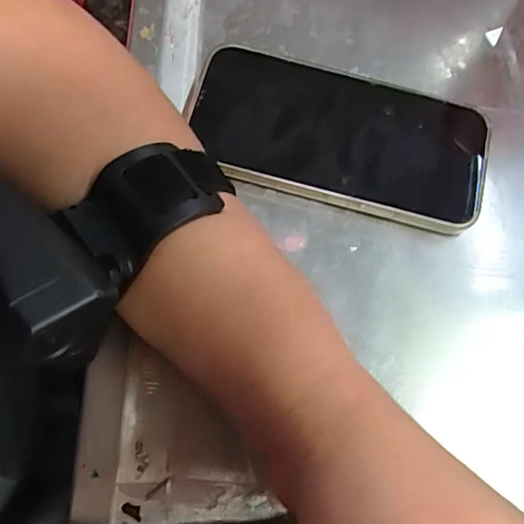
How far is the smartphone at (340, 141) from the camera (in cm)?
26.8
